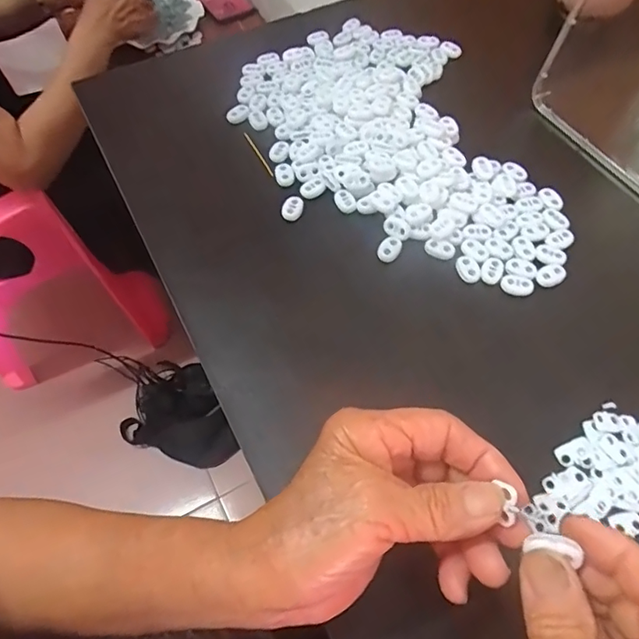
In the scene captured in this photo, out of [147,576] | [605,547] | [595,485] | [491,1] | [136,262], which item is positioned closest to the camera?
[605,547]

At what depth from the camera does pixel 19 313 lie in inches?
39.51

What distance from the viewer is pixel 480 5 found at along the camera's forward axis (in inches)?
23.76

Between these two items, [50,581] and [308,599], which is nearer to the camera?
[308,599]

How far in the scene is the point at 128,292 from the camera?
103.0cm

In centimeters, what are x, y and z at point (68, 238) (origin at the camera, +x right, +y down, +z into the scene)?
(-43.0, -14.0, 86.7)

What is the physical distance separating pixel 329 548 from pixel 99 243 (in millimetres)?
861

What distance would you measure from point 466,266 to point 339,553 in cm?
24.5

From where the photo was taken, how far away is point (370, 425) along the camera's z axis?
8.48 inches

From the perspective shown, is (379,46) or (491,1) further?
(491,1)

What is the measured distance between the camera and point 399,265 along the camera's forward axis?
0.380 metres

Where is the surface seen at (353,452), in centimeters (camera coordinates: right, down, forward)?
(1.4, 5.6, 21.0)

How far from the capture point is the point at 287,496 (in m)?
0.209

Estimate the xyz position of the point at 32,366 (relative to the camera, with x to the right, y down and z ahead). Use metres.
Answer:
(-0.664, 0.109, 1.162)

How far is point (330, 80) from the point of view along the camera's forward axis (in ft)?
1.530

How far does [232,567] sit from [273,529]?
23 millimetres

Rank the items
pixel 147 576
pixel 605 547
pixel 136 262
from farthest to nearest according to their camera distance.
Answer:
pixel 136 262 → pixel 147 576 → pixel 605 547

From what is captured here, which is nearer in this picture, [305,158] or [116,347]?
[305,158]

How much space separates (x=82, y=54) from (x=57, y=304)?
0.465m

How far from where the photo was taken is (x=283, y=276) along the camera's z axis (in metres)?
0.381

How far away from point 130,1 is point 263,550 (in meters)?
0.852

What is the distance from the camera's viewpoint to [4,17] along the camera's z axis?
881 millimetres

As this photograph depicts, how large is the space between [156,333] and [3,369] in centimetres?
37.2
